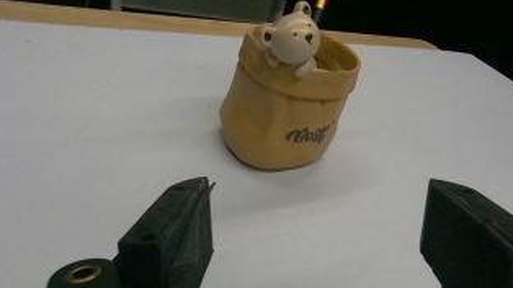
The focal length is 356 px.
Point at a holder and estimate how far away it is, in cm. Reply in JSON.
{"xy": [288, 102], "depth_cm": 21.5}
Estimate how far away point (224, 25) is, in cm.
48.1
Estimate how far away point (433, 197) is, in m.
0.094
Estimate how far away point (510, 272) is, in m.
0.068
